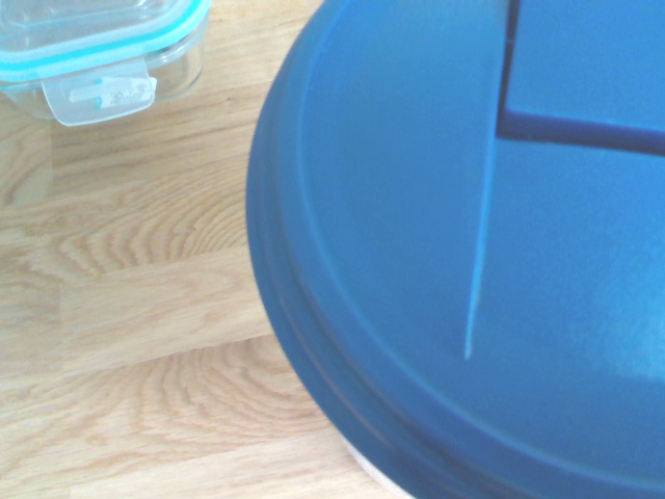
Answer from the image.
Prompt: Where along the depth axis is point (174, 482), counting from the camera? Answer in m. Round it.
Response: 0.28 metres

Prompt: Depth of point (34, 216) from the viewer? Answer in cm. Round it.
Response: 33 centimetres

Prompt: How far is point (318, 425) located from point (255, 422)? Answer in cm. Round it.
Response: 3 centimetres

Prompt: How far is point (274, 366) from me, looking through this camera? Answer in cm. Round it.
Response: 30 centimetres

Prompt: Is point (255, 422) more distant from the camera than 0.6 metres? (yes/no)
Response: no

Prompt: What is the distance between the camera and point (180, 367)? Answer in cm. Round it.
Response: 30 centimetres

